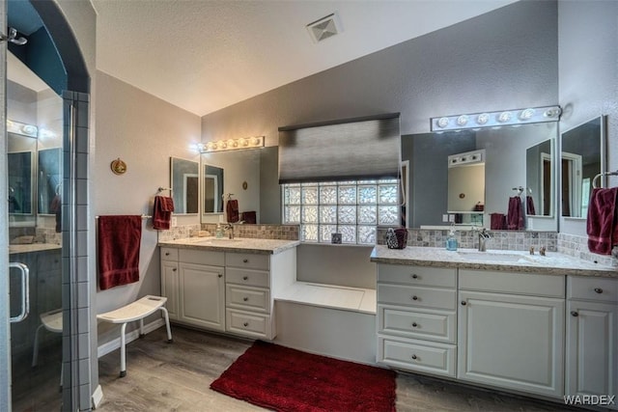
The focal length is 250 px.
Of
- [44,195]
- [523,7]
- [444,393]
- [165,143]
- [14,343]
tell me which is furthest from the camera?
[165,143]

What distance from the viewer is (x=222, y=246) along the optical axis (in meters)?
2.35

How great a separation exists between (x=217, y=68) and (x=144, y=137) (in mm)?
998

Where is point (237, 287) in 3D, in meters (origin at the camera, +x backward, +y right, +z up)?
(-2.29, -0.66, -0.74)

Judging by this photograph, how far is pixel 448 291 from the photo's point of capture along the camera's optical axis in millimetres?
1692

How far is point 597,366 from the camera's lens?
1.44m

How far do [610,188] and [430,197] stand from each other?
41.2 inches

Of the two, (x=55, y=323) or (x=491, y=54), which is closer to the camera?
(x=55, y=323)

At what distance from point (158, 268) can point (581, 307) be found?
11.1 ft

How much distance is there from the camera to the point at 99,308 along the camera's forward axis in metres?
2.13

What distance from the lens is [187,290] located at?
248 cm

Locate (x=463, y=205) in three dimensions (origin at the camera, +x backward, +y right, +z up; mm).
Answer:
(-2197, 1360, 8)

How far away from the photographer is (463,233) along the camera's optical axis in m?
2.20

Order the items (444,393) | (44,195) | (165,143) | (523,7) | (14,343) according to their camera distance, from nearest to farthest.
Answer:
(14,343)
(44,195)
(444,393)
(523,7)
(165,143)

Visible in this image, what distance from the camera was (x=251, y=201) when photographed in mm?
2902

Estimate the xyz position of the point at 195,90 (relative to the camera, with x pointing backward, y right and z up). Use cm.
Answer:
(-260, -118, 120)

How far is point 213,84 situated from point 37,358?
7.98 ft

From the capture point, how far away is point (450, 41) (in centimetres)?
219

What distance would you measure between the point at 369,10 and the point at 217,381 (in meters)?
2.94

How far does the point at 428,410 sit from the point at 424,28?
2.89 meters

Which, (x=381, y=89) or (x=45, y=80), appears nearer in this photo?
(x=45, y=80)

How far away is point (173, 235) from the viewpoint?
9.09ft
